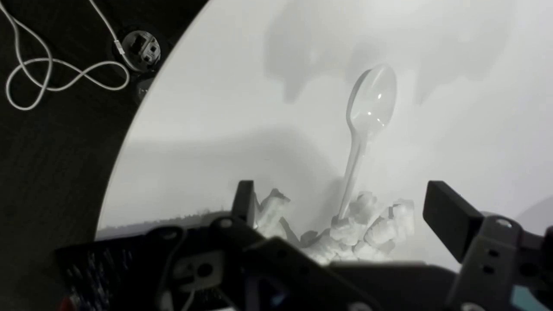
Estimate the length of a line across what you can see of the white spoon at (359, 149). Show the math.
Actual span ≈ 12.1 cm
Edges: (342, 217), (381, 64)
Apparent span = √((381 - 342)² + (217 - 64)²) = 158 px
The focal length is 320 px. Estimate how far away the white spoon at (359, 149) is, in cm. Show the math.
Distance from the camera = focal length × actual span / apparent span = 320 × 12.1 / 158 = 24.5 cm
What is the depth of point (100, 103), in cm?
102.1
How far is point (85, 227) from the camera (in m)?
1.133
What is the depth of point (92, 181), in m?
1.090
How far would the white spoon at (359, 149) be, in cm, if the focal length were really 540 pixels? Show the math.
Distance from the camera = focal length × actual span / apparent span = 540 × 12.1 / 158 = 41.4 cm
